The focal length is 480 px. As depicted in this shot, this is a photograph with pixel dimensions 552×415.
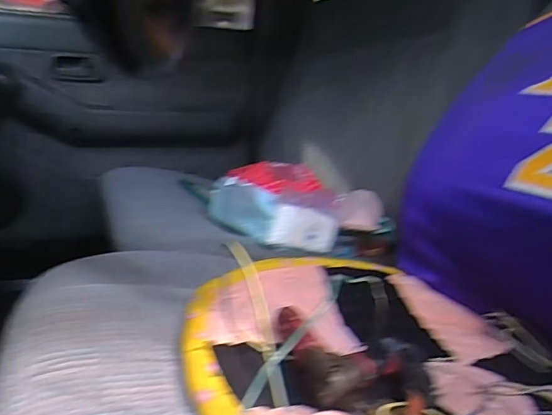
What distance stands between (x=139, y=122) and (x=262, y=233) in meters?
0.794

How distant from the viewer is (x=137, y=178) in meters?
1.103

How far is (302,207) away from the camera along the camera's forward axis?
2.071 ft

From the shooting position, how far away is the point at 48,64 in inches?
45.25

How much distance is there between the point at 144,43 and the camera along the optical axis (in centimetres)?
124.4

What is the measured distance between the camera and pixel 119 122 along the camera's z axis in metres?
1.274

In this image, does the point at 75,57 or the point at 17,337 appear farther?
the point at 75,57

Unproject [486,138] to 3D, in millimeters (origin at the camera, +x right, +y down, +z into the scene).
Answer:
(239, -78, 547)

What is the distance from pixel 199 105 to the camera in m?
1.340

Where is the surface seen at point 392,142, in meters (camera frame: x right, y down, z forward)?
(0.206, -0.114, 0.855)

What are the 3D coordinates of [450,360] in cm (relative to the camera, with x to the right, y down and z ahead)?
(16.6, 14.5, 45.9)

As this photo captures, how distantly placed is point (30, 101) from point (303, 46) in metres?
0.691

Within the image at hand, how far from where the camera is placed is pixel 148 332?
35.1 centimetres

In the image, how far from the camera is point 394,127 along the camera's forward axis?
858 millimetres

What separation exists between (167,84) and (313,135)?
0.444 m

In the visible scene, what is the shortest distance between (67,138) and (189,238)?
72.0 cm

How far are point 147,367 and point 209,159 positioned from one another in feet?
3.574

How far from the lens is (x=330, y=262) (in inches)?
23.68

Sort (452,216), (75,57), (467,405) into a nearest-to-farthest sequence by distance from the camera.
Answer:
(467,405)
(452,216)
(75,57)

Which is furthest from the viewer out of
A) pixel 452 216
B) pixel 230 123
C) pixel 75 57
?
pixel 230 123

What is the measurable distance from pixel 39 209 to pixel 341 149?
2.547 feet

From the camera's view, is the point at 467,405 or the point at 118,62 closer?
the point at 467,405

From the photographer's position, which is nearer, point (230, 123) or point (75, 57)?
point (75, 57)
